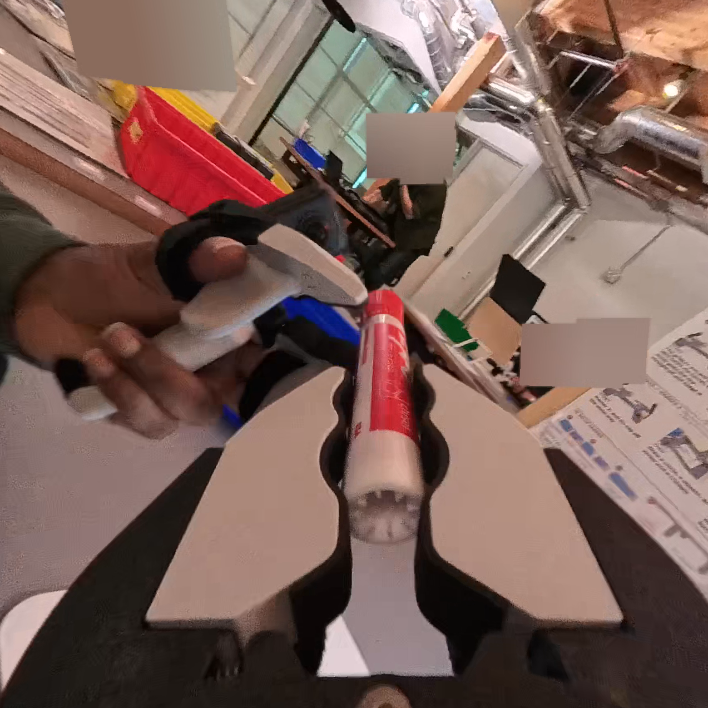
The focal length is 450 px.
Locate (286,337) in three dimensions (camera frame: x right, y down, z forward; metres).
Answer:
(-0.034, -0.006, 0.231)

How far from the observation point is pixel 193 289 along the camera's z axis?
208mm

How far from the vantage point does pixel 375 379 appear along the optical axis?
123 millimetres

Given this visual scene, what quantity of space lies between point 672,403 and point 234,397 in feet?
1.659

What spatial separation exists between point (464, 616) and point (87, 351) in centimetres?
22.4

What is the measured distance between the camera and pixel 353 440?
105 millimetres

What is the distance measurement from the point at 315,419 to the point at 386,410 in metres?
0.018

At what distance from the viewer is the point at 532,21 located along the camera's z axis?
4361 mm

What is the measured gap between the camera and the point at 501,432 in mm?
96

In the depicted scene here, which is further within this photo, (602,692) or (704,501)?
(704,501)

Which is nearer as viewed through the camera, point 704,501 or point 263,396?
point 263,396

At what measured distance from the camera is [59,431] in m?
0.339

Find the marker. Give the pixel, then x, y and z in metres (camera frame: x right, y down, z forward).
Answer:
[386, 421], at (0.008, 0.017, 0.105)

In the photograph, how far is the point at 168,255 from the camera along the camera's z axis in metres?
0.208

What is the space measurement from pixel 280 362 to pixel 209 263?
0.196ft

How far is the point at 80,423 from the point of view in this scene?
14.03 inches

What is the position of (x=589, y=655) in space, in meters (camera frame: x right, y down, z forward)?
(0.031, 0.040, 0.053)
